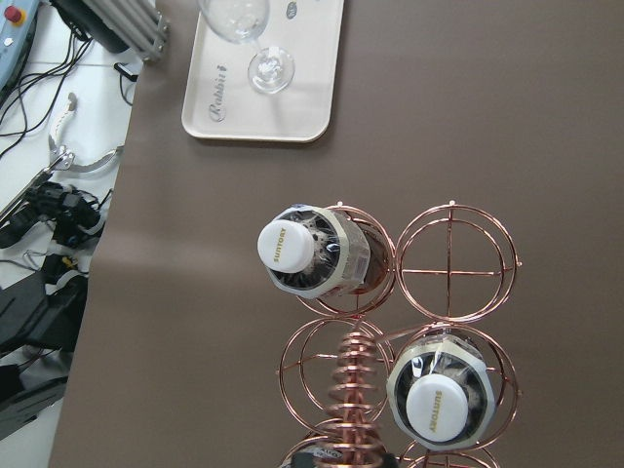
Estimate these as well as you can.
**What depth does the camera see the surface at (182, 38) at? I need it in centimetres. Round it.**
Around 70 cm.

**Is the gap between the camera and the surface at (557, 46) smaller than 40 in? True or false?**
True.

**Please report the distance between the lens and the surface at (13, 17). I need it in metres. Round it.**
It's about 0.86 m away.

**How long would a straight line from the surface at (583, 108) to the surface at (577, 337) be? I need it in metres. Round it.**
The distance is about 0.28 m.

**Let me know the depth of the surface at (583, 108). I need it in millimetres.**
It's roughly 559 mm from the lens.

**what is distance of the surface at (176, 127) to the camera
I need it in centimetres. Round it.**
That's 68 cm.

